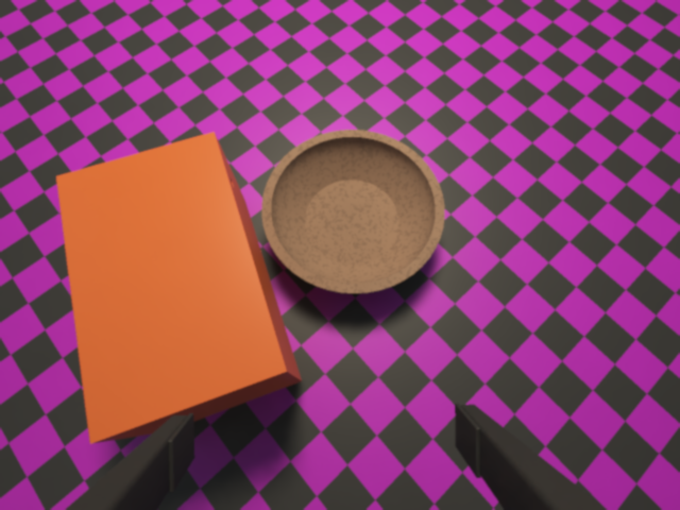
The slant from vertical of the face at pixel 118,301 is 90°.
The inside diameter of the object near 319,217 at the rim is 3.4 inches.
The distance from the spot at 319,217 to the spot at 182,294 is 3.9 inches.
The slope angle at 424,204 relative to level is 54°.
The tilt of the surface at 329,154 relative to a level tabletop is 52°.
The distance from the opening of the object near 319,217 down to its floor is 0.8 inches.
